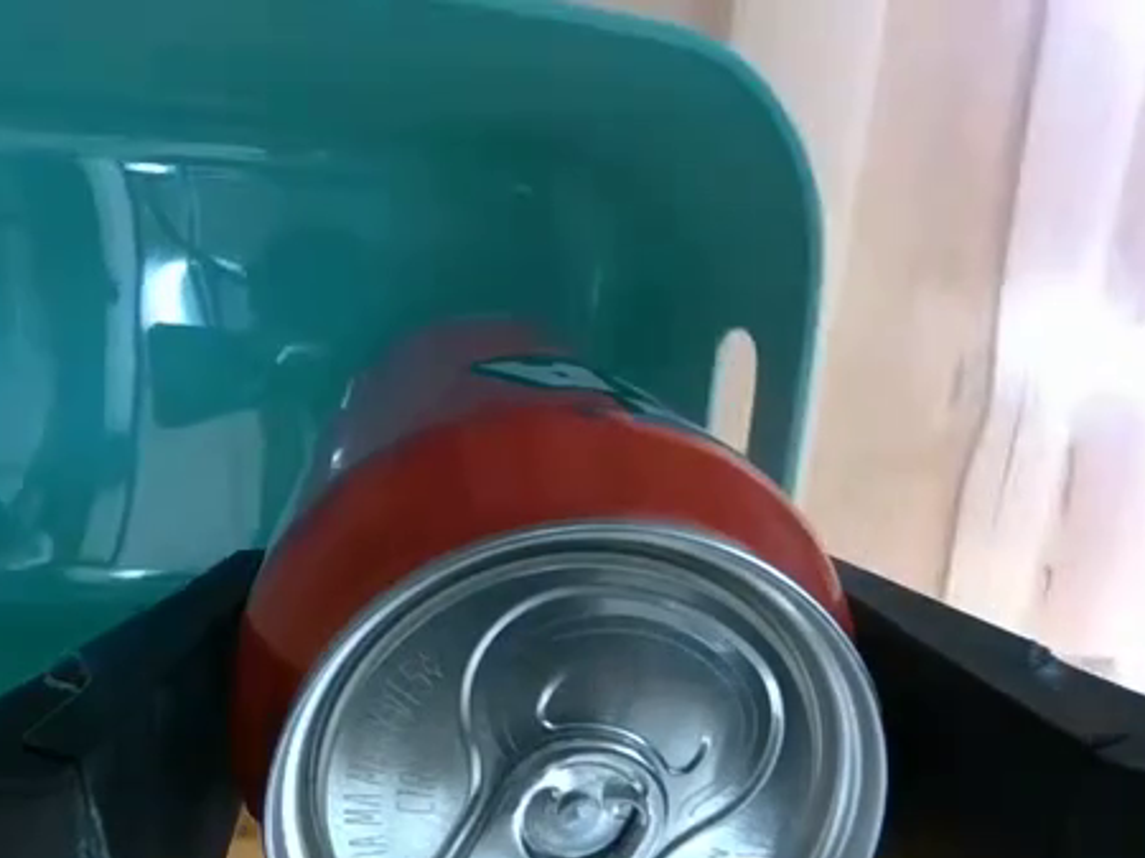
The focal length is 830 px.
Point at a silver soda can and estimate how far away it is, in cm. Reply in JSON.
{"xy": [581, 747], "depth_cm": 7.4}
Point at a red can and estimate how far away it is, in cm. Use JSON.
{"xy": [497, 441], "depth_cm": 7.9}
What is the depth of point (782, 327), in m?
0.162
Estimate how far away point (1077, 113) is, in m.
0.243
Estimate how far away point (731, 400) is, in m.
0.188
